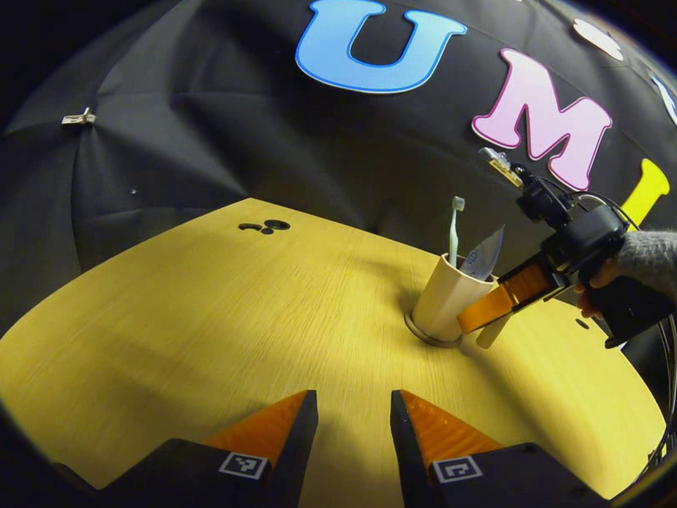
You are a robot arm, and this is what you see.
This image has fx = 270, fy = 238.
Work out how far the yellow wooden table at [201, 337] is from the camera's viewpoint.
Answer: About 21.6 centimeters.
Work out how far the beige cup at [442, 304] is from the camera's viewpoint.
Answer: About 29.4 centimeters.
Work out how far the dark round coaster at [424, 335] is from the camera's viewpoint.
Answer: About 30.7 centimeters.
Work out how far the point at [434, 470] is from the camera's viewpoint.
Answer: About 5.6 centimeters.
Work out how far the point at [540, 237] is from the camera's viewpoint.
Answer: About 53.3 centimeters.
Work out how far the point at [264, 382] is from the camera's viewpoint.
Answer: About 19.1 centimeters.
